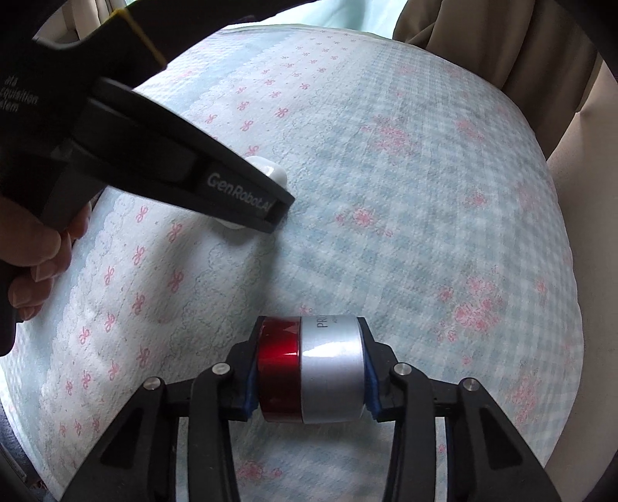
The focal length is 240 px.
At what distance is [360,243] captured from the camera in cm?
15.5

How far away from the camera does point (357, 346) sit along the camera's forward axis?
0.090 m

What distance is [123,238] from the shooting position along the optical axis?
0.162 meters

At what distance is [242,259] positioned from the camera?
0.154 meters

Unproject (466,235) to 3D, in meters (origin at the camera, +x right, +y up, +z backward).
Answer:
(0.123, 0.022, -0.154)

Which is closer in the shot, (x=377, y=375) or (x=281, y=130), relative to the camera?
(x=377, y=375)

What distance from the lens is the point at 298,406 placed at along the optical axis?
8.3cm

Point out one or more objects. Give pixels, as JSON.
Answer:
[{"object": "white case", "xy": [270, 174]}]

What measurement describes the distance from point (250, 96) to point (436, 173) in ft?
0.714

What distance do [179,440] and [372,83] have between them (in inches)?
16.05

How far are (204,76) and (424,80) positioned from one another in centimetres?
33.5

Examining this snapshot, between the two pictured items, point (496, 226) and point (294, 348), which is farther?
point (496, 226)

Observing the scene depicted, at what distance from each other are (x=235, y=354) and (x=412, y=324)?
105mm

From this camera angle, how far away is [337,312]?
0.140 m

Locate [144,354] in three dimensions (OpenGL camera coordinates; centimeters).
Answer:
(-11.7, -6.5, -13.0)

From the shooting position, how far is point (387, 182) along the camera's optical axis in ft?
0.564

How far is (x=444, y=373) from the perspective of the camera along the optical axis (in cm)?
12.1

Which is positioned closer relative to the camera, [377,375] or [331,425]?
[377,375]
